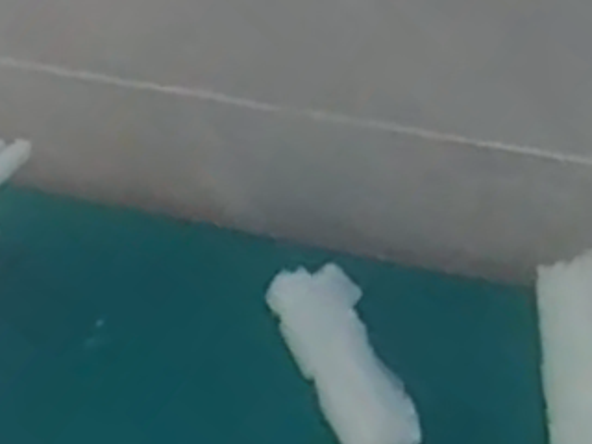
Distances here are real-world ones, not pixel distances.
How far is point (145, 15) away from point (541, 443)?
0.29m

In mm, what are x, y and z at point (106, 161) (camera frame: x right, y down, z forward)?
(-99, -31, 684)

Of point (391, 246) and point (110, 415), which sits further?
point (391, 246)

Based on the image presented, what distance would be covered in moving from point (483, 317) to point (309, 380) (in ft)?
0.28

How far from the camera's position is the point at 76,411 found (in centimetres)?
53.9

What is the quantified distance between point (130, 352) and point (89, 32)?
177 mm

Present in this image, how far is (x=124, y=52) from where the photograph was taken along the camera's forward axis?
659 millimetres

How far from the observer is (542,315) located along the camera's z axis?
22.64 inches

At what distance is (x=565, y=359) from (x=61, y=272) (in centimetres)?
23.7

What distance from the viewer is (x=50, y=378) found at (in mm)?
553

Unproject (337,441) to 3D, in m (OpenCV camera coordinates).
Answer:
(0.017, 0.089, 0.524)

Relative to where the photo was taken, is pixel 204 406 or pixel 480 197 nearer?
pixel 204 406

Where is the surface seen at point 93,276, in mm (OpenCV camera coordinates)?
(-96, 26, 617)

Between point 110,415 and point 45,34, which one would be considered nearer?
point 110,415

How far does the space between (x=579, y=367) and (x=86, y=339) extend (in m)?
0.21

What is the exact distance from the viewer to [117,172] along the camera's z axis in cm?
68.3

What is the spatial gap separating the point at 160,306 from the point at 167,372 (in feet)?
0.15

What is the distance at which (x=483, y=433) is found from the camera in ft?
1.72

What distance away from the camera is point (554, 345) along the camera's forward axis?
55.7 cm

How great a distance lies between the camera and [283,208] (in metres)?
0.67

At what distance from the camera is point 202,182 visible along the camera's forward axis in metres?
0.67
